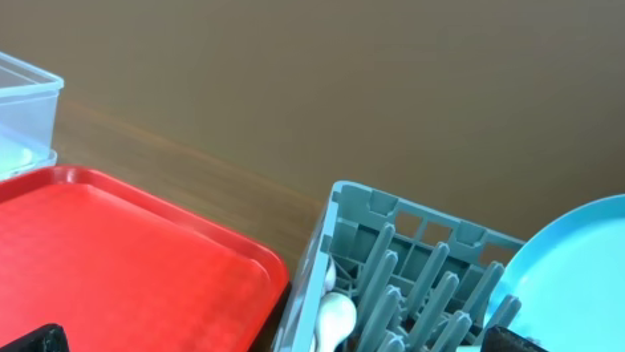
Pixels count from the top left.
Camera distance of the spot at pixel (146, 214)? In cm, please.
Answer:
46.0 cm
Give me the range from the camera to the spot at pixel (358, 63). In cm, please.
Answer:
58.2 cm
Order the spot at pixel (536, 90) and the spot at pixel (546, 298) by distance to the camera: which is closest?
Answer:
the spot at pixel (546, 298)
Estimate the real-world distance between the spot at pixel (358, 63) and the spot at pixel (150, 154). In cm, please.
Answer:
32.0 cm
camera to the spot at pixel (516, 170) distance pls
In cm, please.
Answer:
57.5 cm
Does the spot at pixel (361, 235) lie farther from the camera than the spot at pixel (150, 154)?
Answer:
no
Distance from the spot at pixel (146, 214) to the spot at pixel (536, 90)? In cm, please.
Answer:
48.2 cm
